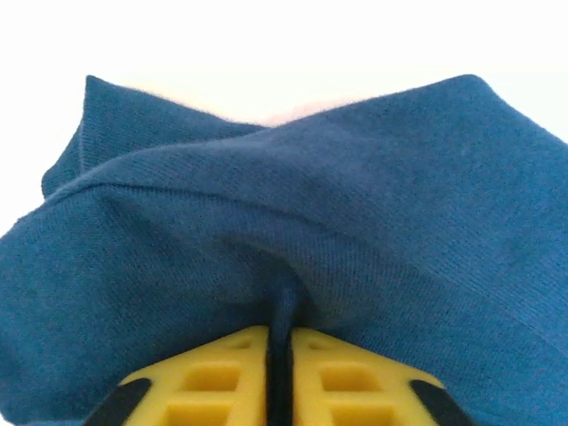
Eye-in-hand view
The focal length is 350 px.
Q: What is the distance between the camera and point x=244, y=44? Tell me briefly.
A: Looks like 9.4 centimetres.
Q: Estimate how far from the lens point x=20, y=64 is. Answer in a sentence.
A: Its depth is about 9.6 centimetres.
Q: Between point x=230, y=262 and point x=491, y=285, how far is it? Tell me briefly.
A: Estimated: 6.2 centimetres.
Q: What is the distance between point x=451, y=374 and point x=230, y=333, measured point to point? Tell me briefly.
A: Approximately 5.6 centimetres.
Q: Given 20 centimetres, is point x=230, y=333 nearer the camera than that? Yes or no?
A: Yes.
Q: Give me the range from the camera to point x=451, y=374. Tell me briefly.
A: Roughly 8.7 centimetres from the viewpoint.
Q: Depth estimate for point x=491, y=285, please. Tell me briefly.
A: Close to 8.3 centimetres.
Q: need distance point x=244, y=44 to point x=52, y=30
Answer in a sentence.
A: They're about 5.3 centimetres apart.
